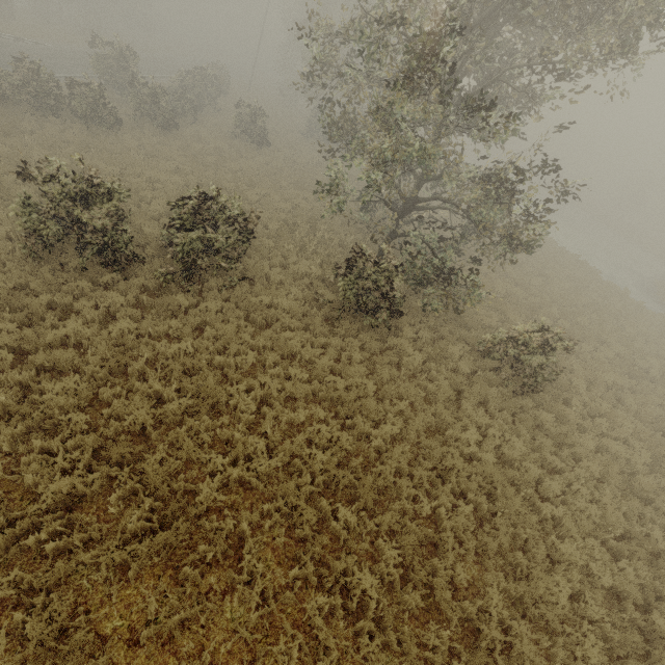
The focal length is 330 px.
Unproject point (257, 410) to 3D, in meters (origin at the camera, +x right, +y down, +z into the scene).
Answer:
(-1.84, 1.91, 8.11)

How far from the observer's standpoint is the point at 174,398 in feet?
24.7

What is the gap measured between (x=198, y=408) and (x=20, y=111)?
1961cm

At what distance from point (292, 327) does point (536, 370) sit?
27.7ft

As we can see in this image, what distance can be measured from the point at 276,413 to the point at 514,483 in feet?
21.3

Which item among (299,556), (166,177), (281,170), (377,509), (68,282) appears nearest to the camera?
(299,556)

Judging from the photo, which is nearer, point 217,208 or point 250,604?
point 250,604

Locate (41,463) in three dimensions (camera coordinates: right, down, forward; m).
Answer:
(-5.22, 2.35, 5.96)

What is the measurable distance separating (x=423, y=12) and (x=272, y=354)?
9.16 metres

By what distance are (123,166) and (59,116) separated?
19.0ft

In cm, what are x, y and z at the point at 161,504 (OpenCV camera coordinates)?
(-302, 304, 588)

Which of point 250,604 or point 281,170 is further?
point 281,170

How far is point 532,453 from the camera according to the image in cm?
952

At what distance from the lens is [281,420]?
8109mm

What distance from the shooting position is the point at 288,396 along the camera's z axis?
28.6 feet

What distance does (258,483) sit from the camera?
6.69 meters

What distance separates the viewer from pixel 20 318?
7.80 meters

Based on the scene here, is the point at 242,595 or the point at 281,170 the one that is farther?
the point at 281,170

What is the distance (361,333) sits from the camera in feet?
37.2

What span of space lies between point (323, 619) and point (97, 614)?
3350mm

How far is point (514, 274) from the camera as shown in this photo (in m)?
19.1

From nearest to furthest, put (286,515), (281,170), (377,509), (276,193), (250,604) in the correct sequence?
(250,604), (286,515), (377,509), (276,193), (281,170)

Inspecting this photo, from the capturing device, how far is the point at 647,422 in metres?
11.9
